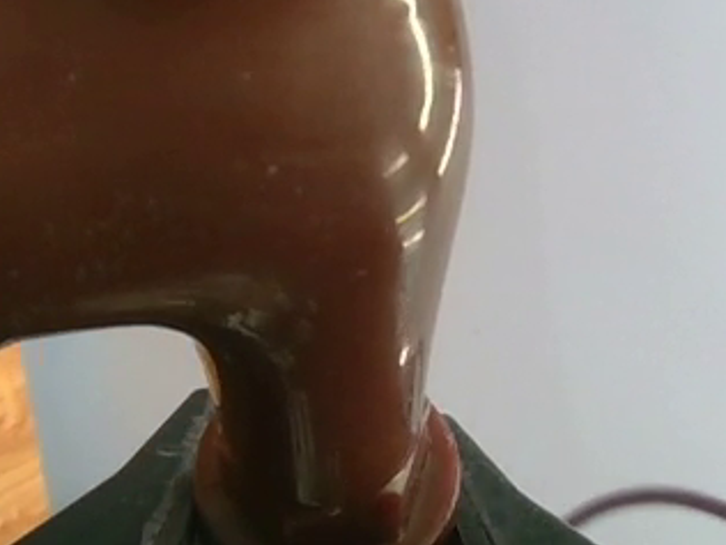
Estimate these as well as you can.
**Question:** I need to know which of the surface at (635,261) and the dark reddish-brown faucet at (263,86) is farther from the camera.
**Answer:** The surface at (635,261).

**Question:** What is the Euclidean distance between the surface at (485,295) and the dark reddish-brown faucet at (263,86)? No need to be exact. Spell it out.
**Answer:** Seventy-five centimetres.

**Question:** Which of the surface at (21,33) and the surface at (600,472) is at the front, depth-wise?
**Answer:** The surface at (21,33).

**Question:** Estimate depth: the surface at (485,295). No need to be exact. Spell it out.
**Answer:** Eighty-one centimetres.

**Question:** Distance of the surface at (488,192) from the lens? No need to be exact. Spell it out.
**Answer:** Eighty-one centimetres.

